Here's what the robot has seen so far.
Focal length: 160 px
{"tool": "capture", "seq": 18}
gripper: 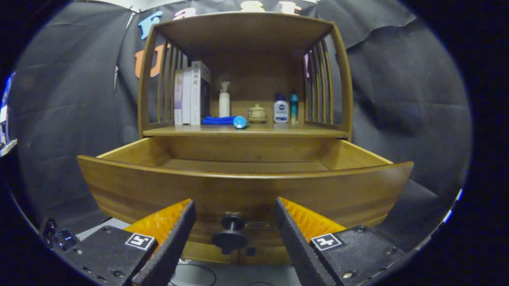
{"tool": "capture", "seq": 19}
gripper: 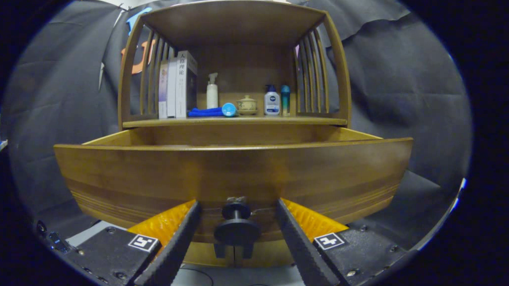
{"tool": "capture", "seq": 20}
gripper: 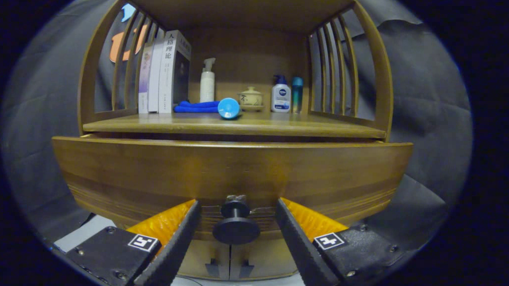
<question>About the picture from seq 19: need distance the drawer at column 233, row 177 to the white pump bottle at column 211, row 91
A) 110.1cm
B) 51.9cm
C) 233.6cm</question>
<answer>B</answer>
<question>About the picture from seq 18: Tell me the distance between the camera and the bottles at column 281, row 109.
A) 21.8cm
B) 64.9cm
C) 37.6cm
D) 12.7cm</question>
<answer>B</answer>
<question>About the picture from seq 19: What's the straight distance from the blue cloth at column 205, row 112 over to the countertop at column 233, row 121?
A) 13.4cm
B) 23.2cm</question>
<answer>B</answer>
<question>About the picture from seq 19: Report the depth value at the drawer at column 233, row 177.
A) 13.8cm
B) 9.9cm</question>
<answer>A</answer>
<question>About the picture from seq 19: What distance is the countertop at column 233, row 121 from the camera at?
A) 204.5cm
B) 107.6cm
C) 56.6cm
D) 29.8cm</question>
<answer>D</answer>
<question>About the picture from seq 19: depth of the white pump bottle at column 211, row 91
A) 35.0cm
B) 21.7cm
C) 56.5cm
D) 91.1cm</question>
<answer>C</answer>
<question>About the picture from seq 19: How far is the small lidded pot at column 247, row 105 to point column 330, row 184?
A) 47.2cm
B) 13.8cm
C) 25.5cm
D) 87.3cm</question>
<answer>A</answer>
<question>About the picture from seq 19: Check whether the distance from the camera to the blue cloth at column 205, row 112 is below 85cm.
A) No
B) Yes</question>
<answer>B</answer>
